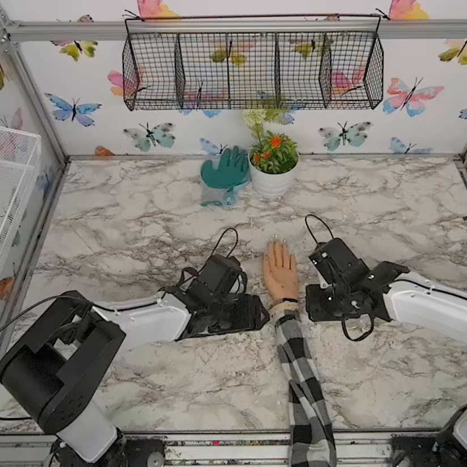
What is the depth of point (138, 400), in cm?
82.6
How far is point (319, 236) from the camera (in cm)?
106.6
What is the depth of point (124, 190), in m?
1.165
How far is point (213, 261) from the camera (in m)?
0.735
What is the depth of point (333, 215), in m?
1.110
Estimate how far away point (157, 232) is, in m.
1.075
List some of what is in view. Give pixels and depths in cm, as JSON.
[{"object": "green artificial plant", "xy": [274, 153], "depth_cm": 100.1}, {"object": "white flower pot", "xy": [269, 186], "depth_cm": 109.8}, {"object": "black white checkered sleeve", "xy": [312, 451], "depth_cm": 71.0}]
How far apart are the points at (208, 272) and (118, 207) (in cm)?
48.9
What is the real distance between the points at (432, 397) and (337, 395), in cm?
18.3
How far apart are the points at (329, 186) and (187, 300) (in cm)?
61.7
